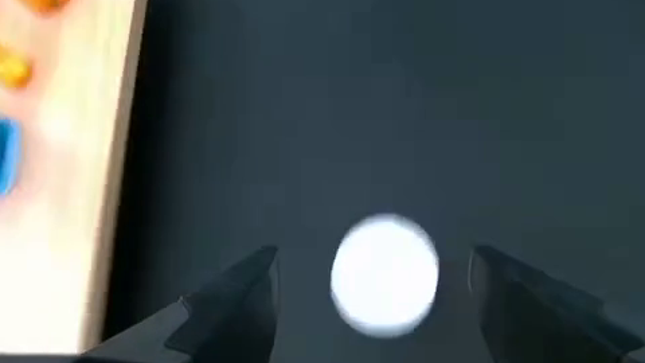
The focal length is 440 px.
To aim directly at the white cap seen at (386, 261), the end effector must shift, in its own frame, down.
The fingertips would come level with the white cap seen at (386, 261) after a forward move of 7.2 cm.
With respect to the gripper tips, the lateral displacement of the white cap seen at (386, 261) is 1.3 cm to the right.
